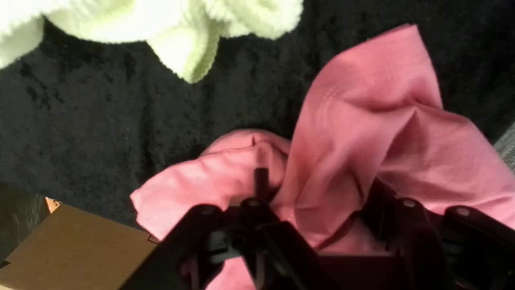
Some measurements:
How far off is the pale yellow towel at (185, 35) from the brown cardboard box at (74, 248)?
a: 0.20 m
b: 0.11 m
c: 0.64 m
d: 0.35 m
c

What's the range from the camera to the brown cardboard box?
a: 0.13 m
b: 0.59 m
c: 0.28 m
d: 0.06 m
b

